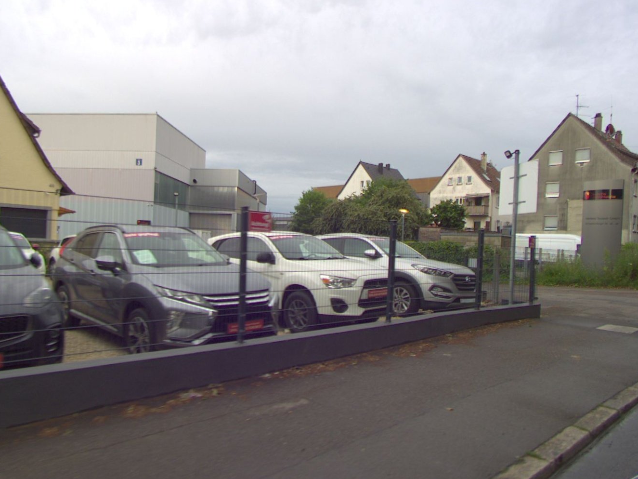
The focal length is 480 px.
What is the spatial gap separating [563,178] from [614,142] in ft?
18.3

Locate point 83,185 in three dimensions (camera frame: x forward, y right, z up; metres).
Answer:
(41.19, -21.34, 4.72)

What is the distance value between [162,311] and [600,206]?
19924mm

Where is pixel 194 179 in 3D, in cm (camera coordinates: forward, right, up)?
(5190, -1391, 635)

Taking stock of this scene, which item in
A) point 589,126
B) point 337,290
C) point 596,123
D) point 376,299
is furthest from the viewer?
point 596,123

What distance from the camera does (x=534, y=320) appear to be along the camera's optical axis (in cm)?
919

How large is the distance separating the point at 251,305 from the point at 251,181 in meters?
56.8

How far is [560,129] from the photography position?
4550 centimetres

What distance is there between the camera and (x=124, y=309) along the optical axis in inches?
224

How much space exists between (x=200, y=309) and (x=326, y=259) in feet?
9.94

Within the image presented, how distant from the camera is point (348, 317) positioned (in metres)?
7.01

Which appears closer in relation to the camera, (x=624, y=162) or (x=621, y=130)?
(x=624, y=162)

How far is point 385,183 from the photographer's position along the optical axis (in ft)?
190

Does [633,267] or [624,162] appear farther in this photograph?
[624,162]

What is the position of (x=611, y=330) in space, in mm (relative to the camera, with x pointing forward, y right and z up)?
(8834, 4947, -1496)

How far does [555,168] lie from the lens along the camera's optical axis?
45.6 m

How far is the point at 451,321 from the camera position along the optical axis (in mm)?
7460

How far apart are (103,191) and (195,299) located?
40798 millimetres

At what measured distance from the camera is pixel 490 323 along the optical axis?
330 inches

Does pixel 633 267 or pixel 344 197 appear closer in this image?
pixel 633 267

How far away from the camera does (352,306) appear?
711cm

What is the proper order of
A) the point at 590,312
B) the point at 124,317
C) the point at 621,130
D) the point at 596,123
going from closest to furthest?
1. the point at 124,317
2. the point at 590,312
3. the point at 596,123
4. the point at 621,130

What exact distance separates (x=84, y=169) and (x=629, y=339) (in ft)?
141
